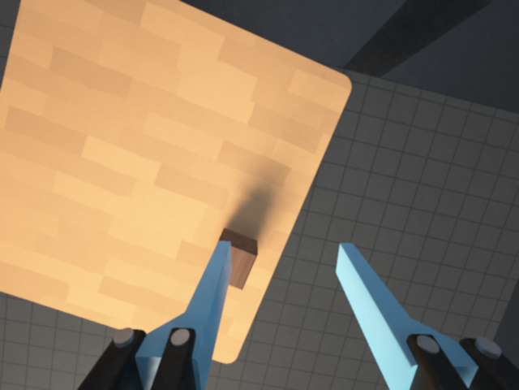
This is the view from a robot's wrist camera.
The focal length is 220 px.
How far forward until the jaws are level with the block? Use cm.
about 4.3 centimeters
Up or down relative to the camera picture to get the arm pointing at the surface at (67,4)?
up
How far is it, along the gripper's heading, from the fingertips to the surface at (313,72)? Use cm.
about 10.2 centimeters
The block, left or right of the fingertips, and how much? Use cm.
left 2.8 centimeters
